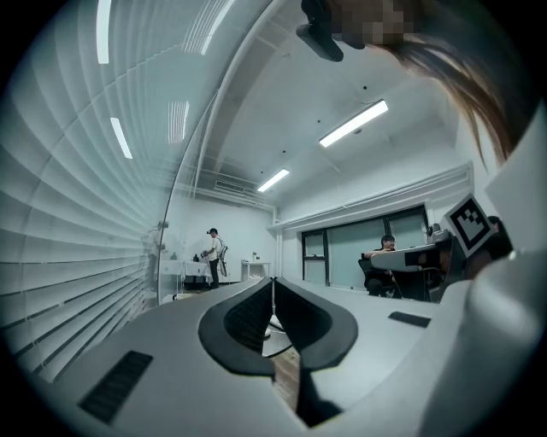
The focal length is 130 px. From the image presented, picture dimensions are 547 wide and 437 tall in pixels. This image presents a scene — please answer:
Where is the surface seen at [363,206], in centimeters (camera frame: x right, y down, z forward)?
(213.7, -23.0, 267.5)

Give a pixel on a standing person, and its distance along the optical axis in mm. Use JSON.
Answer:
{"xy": [214, 250], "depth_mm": 3349}

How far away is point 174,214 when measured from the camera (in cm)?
90.8

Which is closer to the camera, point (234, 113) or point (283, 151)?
point (234, 113)

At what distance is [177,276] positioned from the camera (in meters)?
1.335

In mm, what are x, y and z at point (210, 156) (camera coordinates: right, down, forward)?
(-1548, -1504, 2876)

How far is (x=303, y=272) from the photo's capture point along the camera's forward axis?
4.252 meters

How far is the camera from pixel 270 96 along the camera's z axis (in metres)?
1.734

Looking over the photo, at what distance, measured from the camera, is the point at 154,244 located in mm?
408

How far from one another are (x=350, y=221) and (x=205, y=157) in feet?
13.746

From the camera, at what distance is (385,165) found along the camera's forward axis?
7.498 ft

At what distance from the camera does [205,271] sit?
3042 millimetres

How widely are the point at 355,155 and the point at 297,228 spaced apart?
2.828 metres

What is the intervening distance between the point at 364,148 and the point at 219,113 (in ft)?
11.189

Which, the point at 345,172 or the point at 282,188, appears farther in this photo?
the point at 282,188

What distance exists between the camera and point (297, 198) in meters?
4.538

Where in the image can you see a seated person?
[374,264]

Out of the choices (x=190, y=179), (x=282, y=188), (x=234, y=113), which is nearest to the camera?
(x=190, y=179)

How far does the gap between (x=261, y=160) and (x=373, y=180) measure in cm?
290.0
